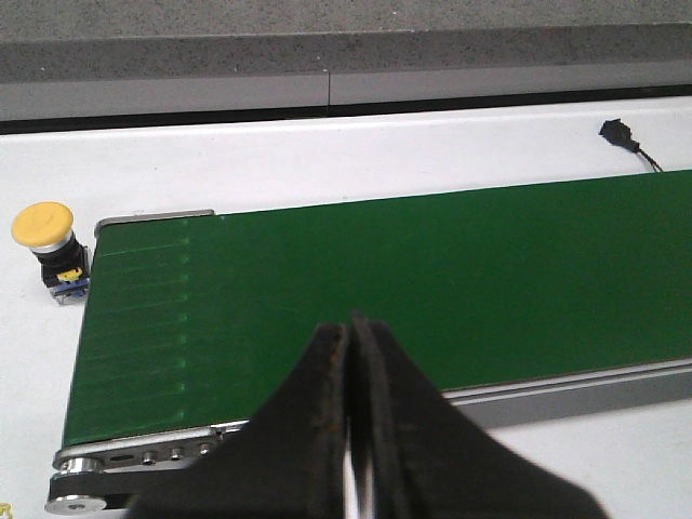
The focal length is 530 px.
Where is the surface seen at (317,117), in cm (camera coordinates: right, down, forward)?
(-3.1, -12.5, 55.8)

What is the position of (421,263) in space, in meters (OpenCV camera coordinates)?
(0.050, 0.018, 0.354)

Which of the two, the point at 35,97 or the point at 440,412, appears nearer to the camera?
the point at 440,412

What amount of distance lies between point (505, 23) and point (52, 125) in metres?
0.447

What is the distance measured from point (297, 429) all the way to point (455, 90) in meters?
0.532

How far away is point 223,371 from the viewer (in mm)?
299

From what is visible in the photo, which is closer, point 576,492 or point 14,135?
point 576,492

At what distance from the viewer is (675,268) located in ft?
1.170

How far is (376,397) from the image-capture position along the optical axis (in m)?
0.085

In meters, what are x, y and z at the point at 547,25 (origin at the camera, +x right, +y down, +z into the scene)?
(0.187, -0.196, 0.499)

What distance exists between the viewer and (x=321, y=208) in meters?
0.381

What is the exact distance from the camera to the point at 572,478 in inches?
13.12

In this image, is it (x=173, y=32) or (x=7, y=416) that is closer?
(x=7, y=416)

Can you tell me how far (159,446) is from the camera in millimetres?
275

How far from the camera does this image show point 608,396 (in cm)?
34.3

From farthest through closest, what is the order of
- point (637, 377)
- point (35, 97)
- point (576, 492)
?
1. point (35, 97)
2. point (637, 377)
3. point (576, 492)

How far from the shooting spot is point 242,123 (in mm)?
545

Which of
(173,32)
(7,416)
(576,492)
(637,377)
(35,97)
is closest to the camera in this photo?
(576,492)

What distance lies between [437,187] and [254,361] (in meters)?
0.267

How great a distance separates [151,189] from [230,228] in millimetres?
154

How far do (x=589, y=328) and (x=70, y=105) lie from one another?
0.488 meters

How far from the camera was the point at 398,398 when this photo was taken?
0.082 meters

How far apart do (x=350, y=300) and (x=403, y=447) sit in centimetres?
26.5
